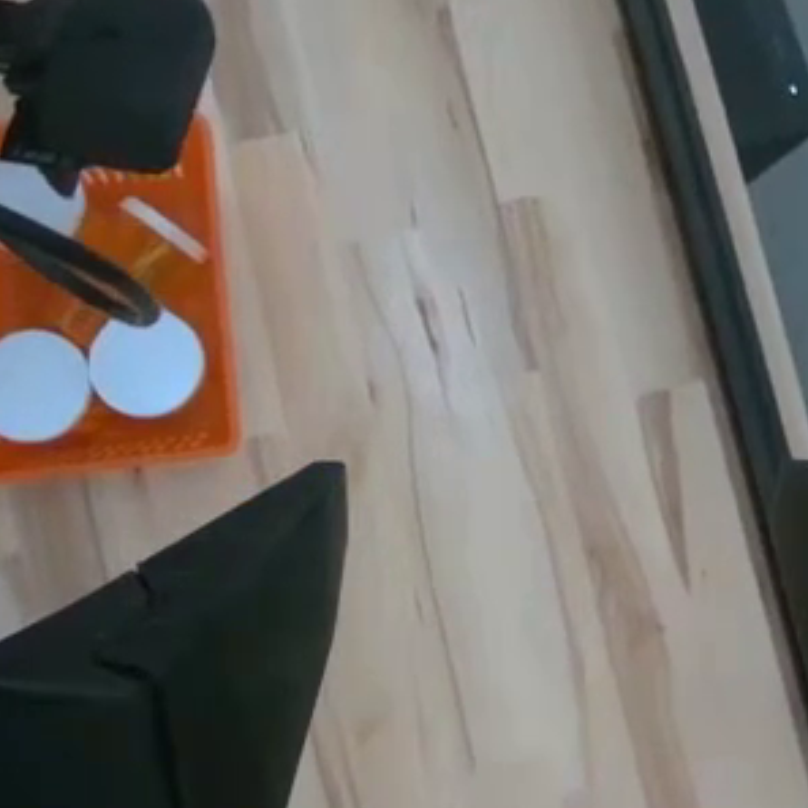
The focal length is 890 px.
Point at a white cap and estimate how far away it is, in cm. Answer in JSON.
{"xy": [31, 374], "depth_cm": 35.7}
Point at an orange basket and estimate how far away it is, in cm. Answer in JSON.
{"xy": [1, 297], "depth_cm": 39.9}
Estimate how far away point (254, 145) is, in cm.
45.3
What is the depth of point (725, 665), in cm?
45.6
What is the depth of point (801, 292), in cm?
139.5
